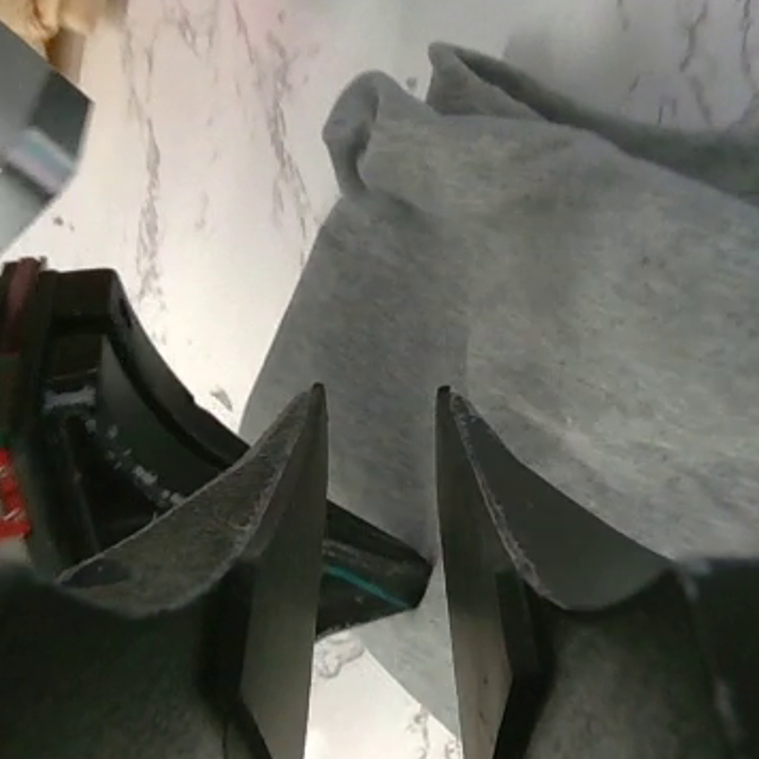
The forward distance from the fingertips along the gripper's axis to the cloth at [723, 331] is 0.043 metres.
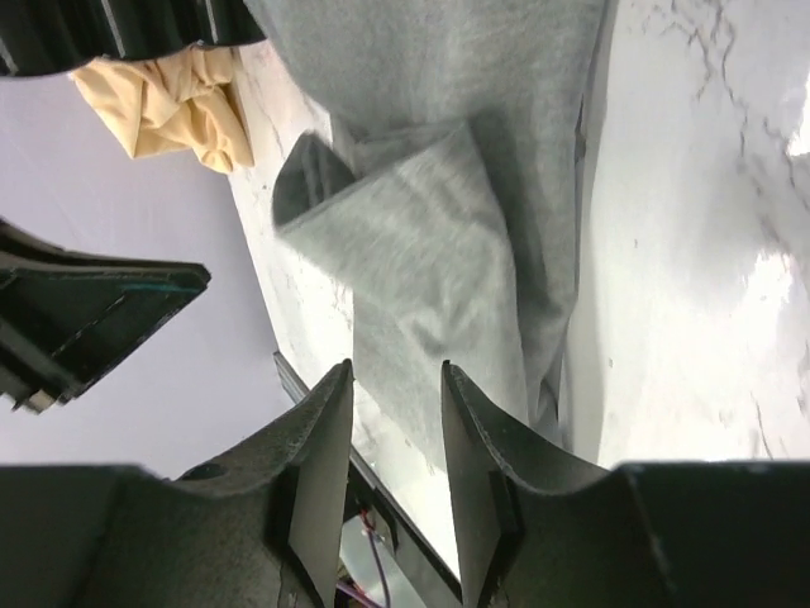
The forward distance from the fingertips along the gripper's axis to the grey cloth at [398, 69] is 0.148 metres.
